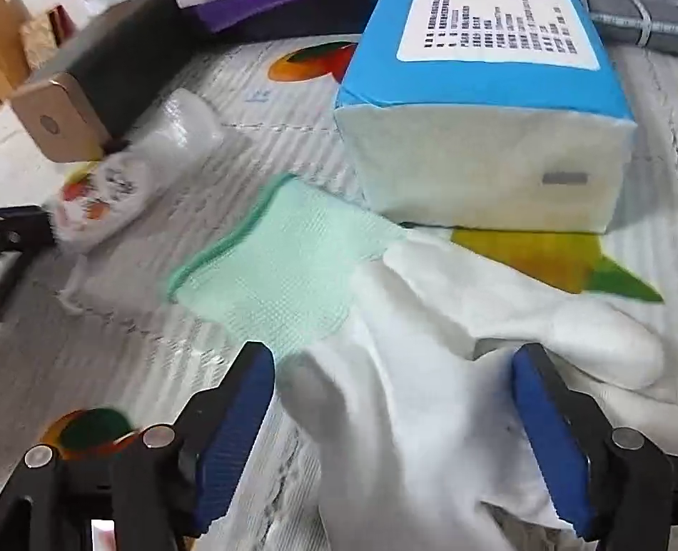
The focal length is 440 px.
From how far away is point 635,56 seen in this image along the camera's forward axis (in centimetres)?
18.6

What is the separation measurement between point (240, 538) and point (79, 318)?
120mm

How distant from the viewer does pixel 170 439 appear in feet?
0.243

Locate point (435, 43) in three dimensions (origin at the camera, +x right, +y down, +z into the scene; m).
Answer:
(0.029, -0.074, 0.123)

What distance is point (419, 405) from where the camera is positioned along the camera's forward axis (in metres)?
0.112

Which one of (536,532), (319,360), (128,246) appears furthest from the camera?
(128,246)

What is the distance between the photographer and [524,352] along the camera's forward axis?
0.339 feet

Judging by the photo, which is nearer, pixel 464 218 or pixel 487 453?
pixel 487 453

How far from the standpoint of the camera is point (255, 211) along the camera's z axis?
181 mm

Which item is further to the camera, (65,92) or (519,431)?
(65,92)

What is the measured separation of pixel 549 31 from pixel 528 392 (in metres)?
0.115

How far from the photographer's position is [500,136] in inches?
4.45

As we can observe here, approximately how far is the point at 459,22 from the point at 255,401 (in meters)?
0.134

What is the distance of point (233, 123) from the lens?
0.743 ft

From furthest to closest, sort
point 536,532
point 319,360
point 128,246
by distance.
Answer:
point 128,246 > point 319,360 > point 536,532

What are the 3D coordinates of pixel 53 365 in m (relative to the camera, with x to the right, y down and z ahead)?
(-0.127, 0.042, 0.162)

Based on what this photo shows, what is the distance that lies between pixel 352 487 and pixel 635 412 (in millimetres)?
81

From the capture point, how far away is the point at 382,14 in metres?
0.144

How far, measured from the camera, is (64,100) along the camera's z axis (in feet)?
0.684

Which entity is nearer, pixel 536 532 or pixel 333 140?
pixel 536 532

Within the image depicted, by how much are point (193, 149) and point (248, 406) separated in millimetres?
168

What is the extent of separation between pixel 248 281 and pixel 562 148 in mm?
117

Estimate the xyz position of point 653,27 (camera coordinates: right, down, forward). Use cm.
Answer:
(17.6, -14.0, 17.2)
